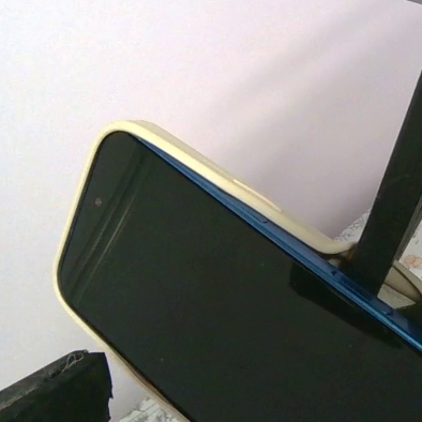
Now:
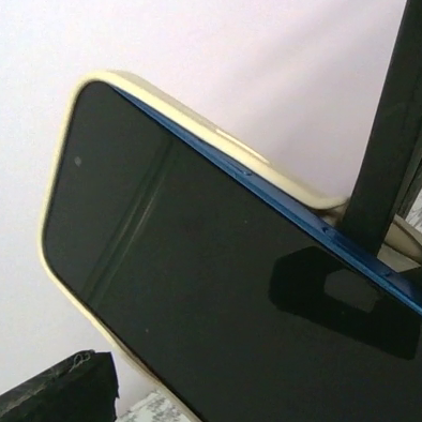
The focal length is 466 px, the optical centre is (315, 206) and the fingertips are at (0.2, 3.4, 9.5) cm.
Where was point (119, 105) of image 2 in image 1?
[140, 153]
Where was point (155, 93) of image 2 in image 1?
[175, 143]
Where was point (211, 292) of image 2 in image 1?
[224, 327]
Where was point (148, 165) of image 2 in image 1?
[167, 208]
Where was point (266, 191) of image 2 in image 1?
[280, 237]
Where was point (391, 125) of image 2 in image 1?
[396, 191]
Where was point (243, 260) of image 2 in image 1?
[255, 299]
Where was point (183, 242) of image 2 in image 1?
[199, 280]
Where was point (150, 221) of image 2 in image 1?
[168, 258]
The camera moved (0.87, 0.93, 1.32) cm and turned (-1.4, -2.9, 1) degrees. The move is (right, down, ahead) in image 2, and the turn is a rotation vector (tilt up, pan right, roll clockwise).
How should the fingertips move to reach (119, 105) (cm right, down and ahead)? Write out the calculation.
In image 1: (140, 153)
Lens distortion: small
Without the rotation = (140, 153) rotated by (1.4, 2.9, -1) degrees = (165, 145)
Shift in x = 165 - 119 = 46 px
Pixels from centre = 165 - 315 = -150 px
Depth = (focal length * move right - pixels from centre * move ahead) / shift = (466 * 0.87 - (-150) * 1.32) / 46 = (405.42 - (-198)) / 46 = 603.42 / 46 = 13.1 cm
Right of the camera = (x - centre x) * depth / focal length = (119 - 315) * 13.1 / 466 = -5.5 cm
Down from the camera = (y - centre y) * depth / focal length = (105 - 206) * 13.1 / 466 = -2.8 cm
From the fingertips = (right, down, depth) - fingertips = (-5.5, -2.8, 13.1) - (0.2, 3.4, 9.5) = (-5.7, -6.2, 3.6) cm
Would closing now pinch that exact spot? no
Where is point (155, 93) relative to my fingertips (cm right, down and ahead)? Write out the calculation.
In image 1: (175, 143)
Lens distortion: small
Without the rotation = (175, 143) rotated by (1.4, 2.9, -1) degrees = (199, 135)
Shift in x = 199 - 155 = 44 px
Pixels from centre = 199 - 315 = -116 px
Depth = (focal length * move right - pixels from centre * move ahead) / shift = (466 * 0.87 - (-116) * 1.32) / 44 = (405.42 - (-153.12)) / 44 = 558.54 / 44 = 12.7 cm
Right of the camera = (x - centre x) * depth / focal length = (155 - 315) * 12.7 / 466 = -4.4 cm
Down from the camera = (y - centre y) * depth / focal length = (93 - 206) * 12.7 / 466 = -3.1 cm
From the fingertips = (right, down, depth) - fingertips = (-4.4, -3.1, 12.7) - (0.2, 3.4, 9.5) = (-4.6, -6.5, 3.2) cm
Would closing now pinch that exact spot? no
